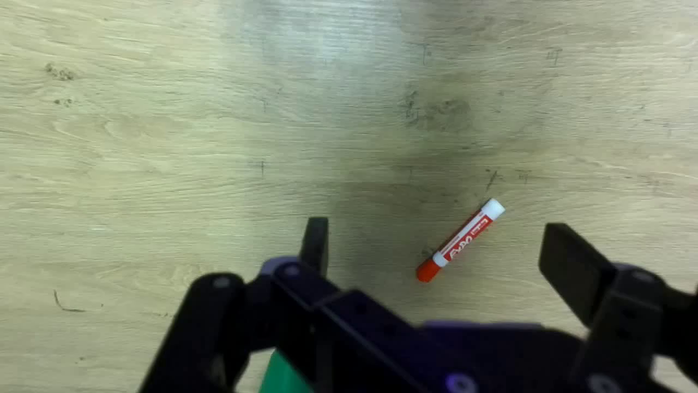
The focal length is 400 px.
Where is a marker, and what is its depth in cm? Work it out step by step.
Position in the image: (461, 240)
Endpoints: (418, 280), (499, 202)
Size in pixels = √((499 - 418)² + (280 - 202)²) = 112 px
True size ≈ 12.3 cm
Depth = focal length × true size / size in pixels = 400 × 12.3 / 112 = 43.9 cm
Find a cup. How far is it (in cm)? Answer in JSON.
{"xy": [283, 376], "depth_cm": 44.3}
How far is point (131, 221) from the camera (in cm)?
42.8
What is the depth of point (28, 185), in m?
0.412
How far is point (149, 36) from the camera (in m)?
0.365
